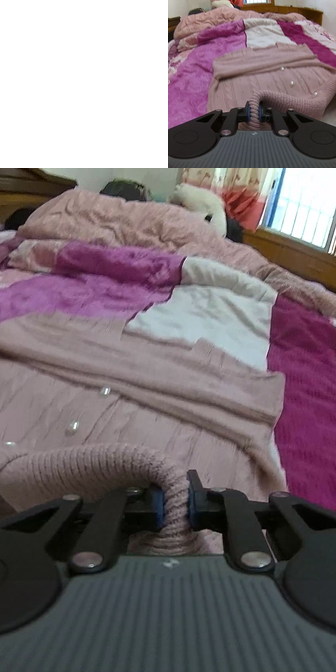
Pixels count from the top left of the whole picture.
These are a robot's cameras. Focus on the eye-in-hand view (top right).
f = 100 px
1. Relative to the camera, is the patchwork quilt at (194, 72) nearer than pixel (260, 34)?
Yep.
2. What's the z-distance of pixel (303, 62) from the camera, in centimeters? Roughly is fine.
Approximately 32 centimeters.
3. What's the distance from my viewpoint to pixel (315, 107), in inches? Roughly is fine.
Roughly 5 inches from the viewpoint.
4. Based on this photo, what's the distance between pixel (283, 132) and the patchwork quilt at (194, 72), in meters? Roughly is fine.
I'd say 0.42 meters.
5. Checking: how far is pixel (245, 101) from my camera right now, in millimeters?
It's roughly 234 millimeters from the lens.
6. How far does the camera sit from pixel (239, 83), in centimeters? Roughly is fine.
Somewhere near 28 centimeters.
